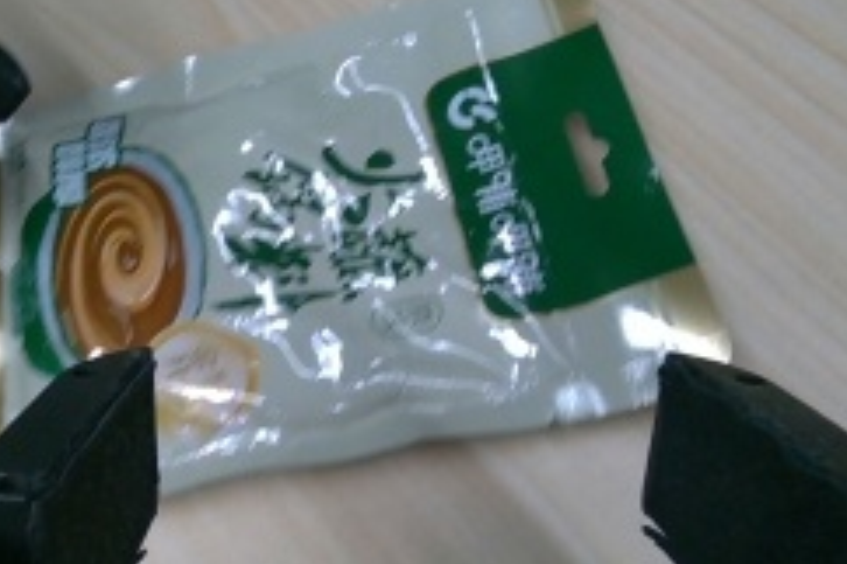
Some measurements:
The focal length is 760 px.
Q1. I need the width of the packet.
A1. 17.4 cm or so.

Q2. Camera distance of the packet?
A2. 19.1 cm, roughly.

